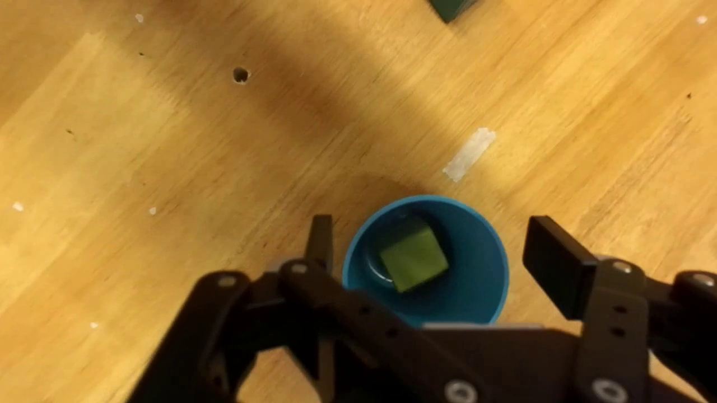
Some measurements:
[request] Estimate the distance from the camera to the yellow block at pixel (414,257).
[reply] 23.3 centimetres.
[request] What's the distance to point (566,328) from the camera position?
[reply] 26.8 centimetres.
[request] How far back from the lens is point (191,43)?
[reply] 24.8 centimetres.
[request] What distance is point (106,176) from the camera at?
[reply] 25.0 centimetres.
[request] For this image, determine the depth of point (645,97).
[reply] 26.1 centimetres.
[request] Need depth of point (194,59) from the camera.
[reply] 24.9 centimetres.
[request] What distance is point (96,308) from the camera at?
[reply] 25.3 centimetres.
